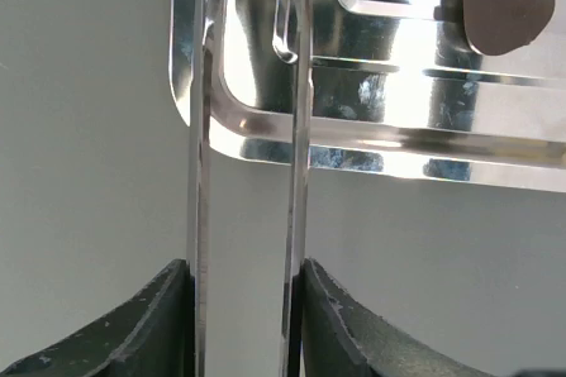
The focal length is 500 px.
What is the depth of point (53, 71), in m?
0.215
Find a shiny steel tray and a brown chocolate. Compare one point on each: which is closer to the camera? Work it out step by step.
Shiny steel tray: at (410, 105), depth ≈ 20.9 cm
Brown chocolate: at (508, 1), depth ≈ 17.4 cm
Comparison: 17.4 < 20.9
Closer: brown chocolate
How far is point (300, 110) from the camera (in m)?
0.212
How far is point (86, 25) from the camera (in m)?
0.208
